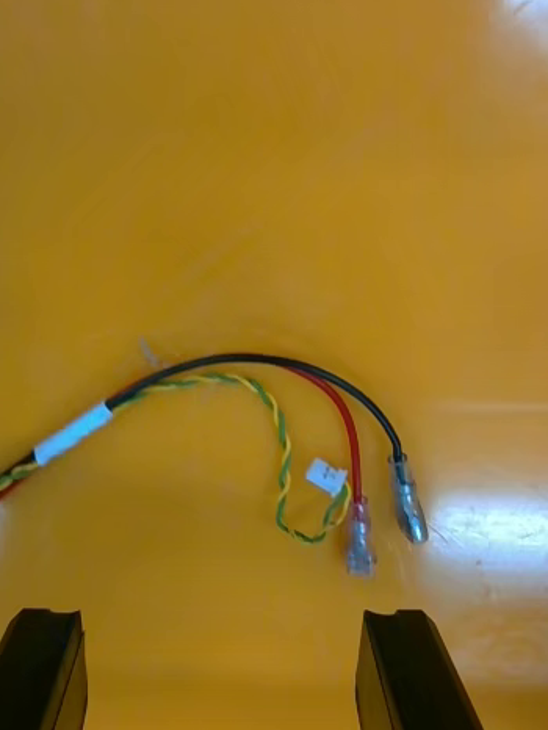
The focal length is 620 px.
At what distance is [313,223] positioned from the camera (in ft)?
0.43

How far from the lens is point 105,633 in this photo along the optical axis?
0.18 m

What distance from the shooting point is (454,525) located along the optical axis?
0.535ft

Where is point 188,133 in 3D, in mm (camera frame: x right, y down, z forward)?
(-17, -47, 122)

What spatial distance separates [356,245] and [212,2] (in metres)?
0.06

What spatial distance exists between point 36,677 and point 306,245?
93 mm

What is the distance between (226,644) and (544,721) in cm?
9.6

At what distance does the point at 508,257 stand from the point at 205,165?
0.07 metres

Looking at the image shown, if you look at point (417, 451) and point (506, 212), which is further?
point (417, 451)

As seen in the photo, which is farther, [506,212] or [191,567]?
[191,567]

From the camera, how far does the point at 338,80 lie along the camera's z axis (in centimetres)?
11.9

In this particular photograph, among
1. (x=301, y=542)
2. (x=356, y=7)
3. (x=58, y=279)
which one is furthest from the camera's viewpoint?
(x=301, y=542)

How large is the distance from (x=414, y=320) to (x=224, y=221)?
1.87 inches

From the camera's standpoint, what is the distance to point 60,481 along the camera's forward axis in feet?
0.51

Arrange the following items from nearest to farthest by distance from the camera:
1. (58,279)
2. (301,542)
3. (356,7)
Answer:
1. (356,7)
2. (58,279)
3. (301,542)

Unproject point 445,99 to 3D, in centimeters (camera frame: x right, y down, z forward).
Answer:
(3.4, -5.2, 12.1)

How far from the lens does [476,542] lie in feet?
0.54

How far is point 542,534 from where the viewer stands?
164 mm

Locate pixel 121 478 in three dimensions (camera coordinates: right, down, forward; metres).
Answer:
(-0.039, 0.029, 0.156)

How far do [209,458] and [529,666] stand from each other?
11.0 centimetres

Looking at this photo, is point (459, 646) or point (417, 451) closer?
point (417, 451)

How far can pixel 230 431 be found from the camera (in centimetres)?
15.1

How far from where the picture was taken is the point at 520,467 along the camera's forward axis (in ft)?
0.51
